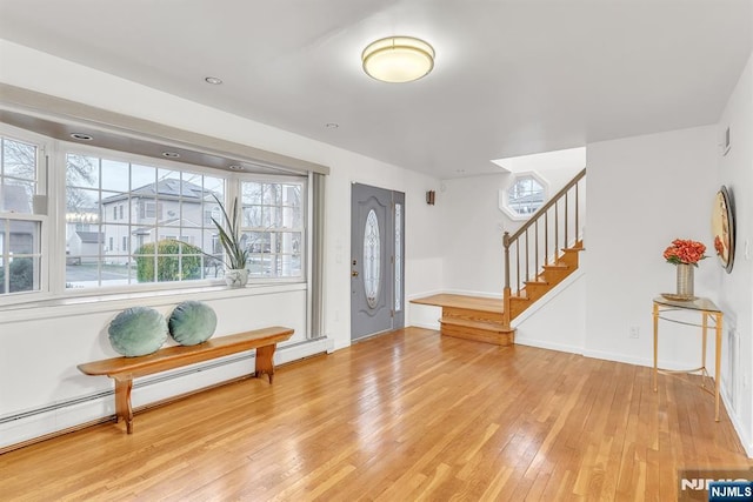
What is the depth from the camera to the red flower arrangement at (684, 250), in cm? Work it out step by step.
Opposite edges: (662, 252), (705, 255)
Physical span parallel to the image plane: about 36.3 cm
Span in the image = sqrt((705 - 662)^2 + (255 - 252)^2) = 43 px
Focal length: about 370 px
Depth = focal length * physical span / span in the image = 370 * 36.3 / 43 = 312.3 cm
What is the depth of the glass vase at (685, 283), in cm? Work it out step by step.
Opposite edges: (686, 263), (685, 298)
Physical span parallel to the image plane: about 29.7 cm
Span in the image = sqrt((686 - 685)^2 + (298 - 263)^2) = 35 px
Depth = focal length * physical span / span in the image = 370 * 29.7 / 35 = 314.0 cm
